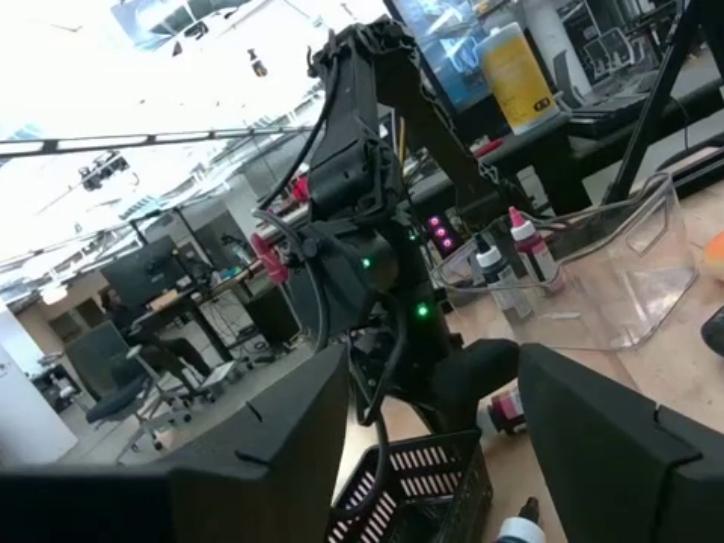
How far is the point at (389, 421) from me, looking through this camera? About 551 millimeters.
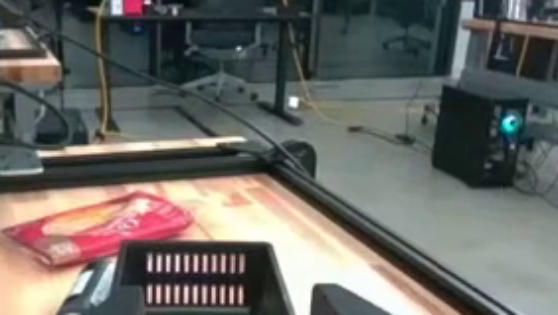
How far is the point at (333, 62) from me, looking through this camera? About 5346 millimeters.
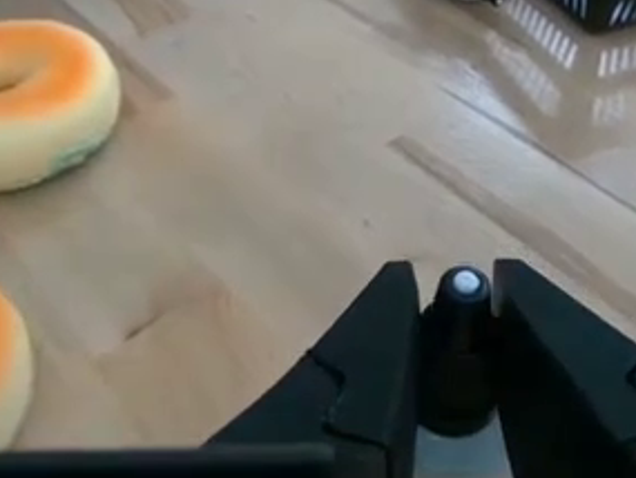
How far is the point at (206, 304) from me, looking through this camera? About 242 millimeters.
